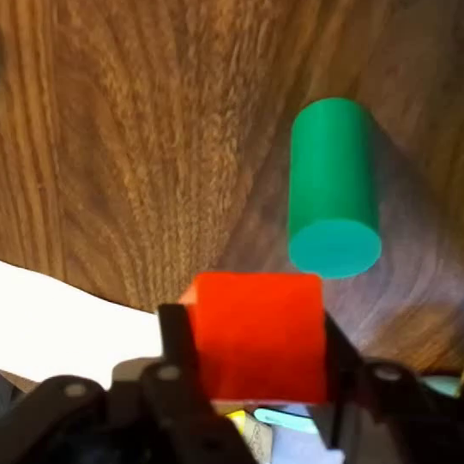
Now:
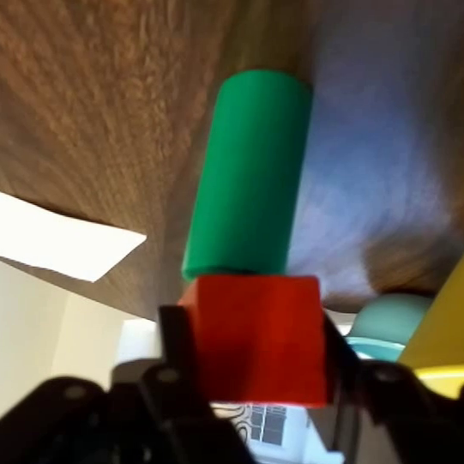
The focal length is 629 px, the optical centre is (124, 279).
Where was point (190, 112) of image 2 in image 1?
[257, 151]
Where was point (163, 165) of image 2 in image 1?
[219, 222]
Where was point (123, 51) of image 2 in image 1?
[212, 83]
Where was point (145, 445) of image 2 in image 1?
on the gripper
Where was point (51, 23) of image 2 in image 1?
[157, 57]
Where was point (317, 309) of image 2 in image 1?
moved
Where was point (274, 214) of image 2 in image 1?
[361, 183]
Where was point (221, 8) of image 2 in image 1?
[303, 30]
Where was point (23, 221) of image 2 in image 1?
[63, 317]
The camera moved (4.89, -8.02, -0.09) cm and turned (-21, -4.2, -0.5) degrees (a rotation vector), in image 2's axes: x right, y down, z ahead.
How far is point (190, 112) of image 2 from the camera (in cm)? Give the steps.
In image 1: (257, 151)
Lens distortion: small
Corrected for the turn = (257, 151) rotated by (21, 4.2, 0.5) degrees = (335, -126)
Shift in y = -126 - 112 = -238 px
Pixels from centre = -126 - 279 = -405 px
Depth = (focal length * move down - pixels from centre * move ahead) / shift = (629 * (-8.02) - (-405) * (-0.09)) / (-238) = (-5044.58 - 36.45) / (-238) = -5081.03 / (-238) = 21.3 cm
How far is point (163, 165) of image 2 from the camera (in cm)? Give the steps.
In image 1: (219, 222)
Lens distortion: small
Corrected for the turn = (219, 222) rotated by (21, 4.2, 0.5) degrees = (282, -32)
Shift in y = -32 - 165 = -197 px
Pixels from centre = -32 - 279 = -311 px
Depth = (focal length * move down - pixels from centre * move ahead) / shift = (629 * (-8.02) - (-311) * (-0.09)) / (-197) = (-5044.58 - 27.99) / (-197) = -5072.57 / (-197) = 25.7 cm
